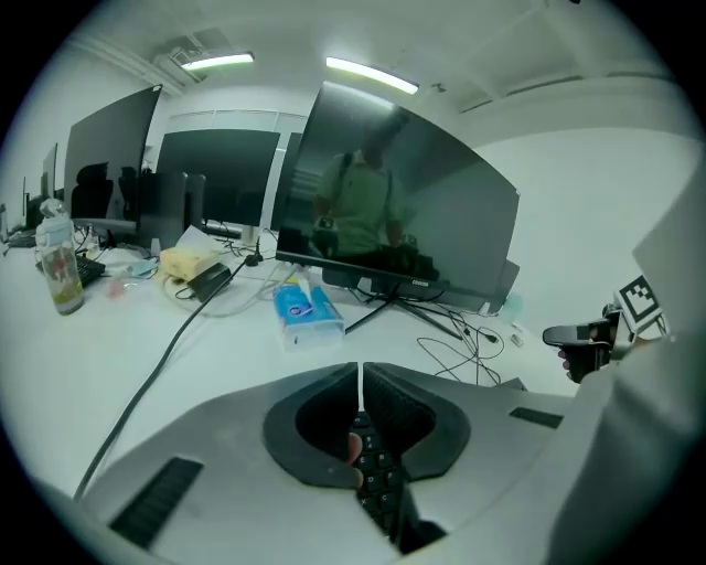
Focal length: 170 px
Verify: pixel (492, 201) has smaller depth from the camera than pixel (457, 327). yes
Next, the distance between pixel (300, 356) and pixel (509, 263). The distance separating pixel (300, 356) and pixel (509, 263) is roughly 0.77 meters.
How far off is pixel (387, 144) from whoever took this picture? Along the camera's viewing axis, pixel (387, 144) is 0.25 meters out.
What's the depth to pixel (321, 181)? Measured from the camera, pixel (321, 181) is 0.25 meters away.
